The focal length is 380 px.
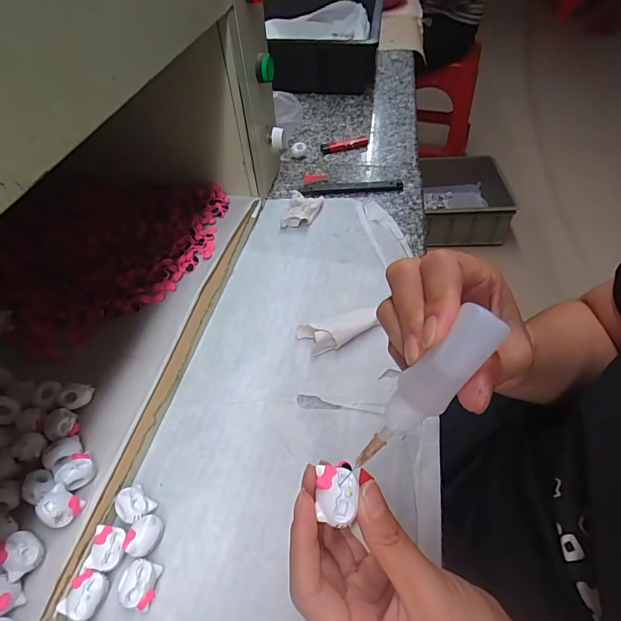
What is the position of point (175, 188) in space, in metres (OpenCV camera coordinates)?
(-0.180, -0.162, 0.503)

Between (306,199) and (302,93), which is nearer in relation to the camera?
(306,199)

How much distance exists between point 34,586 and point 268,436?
0.177 metres

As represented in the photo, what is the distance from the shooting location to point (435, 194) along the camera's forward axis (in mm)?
2181

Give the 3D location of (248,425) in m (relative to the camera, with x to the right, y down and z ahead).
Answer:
(-0.052, 0.096, 0.319)

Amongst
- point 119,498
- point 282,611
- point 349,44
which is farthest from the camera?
point 349,44

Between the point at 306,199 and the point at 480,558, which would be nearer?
the point at 480,558

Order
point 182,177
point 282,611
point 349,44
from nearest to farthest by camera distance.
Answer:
1. point 282,611
2. point 182,177
3. point 349,44

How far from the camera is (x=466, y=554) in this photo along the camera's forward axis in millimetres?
299

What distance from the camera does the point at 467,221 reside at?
178.1 centimetres

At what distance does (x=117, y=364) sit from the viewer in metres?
0.353

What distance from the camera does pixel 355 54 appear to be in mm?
759

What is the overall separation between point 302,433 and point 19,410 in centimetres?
23.0

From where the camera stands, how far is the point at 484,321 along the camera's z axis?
0.500 ft

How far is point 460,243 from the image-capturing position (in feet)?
6.045

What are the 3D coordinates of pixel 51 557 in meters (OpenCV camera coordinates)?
(-0.174, 0.166, 0.253)

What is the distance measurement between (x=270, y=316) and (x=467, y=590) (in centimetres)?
27.7

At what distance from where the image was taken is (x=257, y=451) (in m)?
0.305

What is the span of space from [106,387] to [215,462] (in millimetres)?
122

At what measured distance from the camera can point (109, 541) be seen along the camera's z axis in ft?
0.831

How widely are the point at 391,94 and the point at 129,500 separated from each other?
910 millimetres

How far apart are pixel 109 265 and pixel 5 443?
200 mm

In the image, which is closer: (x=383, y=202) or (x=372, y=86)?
(x=383, y=202)
